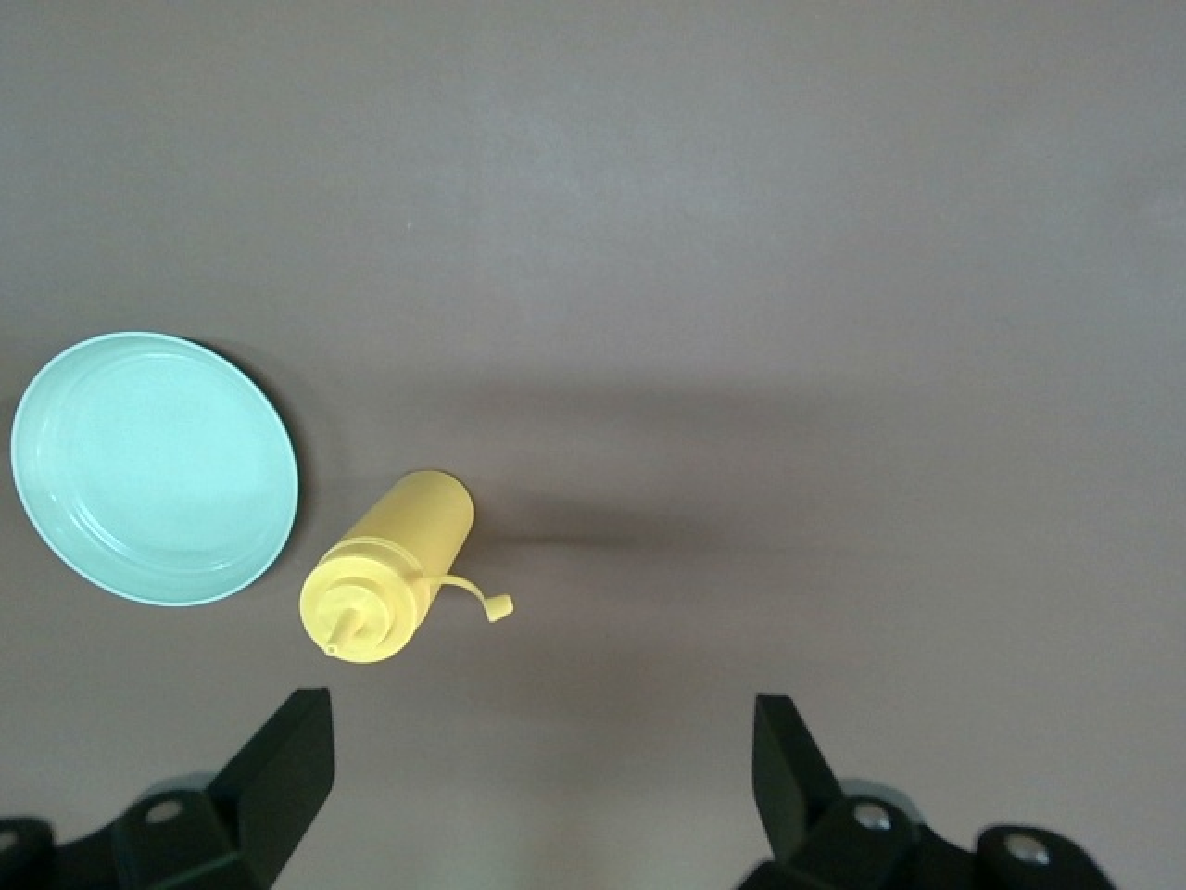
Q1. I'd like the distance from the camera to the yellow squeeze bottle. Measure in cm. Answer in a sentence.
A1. The yellow squeeze bottle sits about 35.8 cm away.

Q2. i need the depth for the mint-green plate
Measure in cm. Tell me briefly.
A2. Approximately 51.7 cm.

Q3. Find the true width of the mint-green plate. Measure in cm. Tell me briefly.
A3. Best guess: 19.9 cm.

